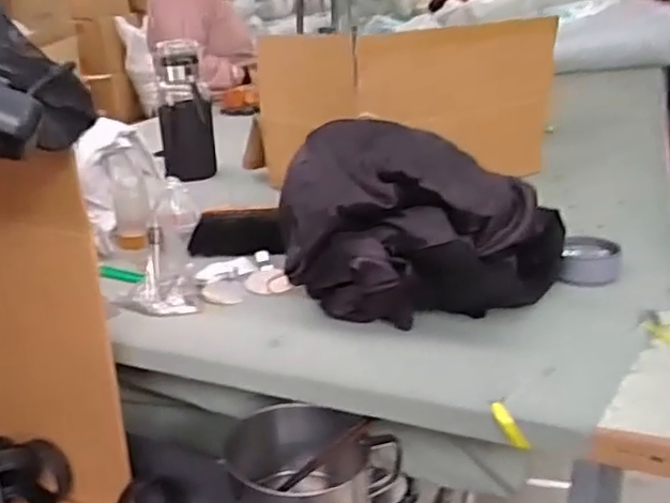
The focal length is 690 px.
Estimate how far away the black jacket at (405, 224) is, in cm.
64.9
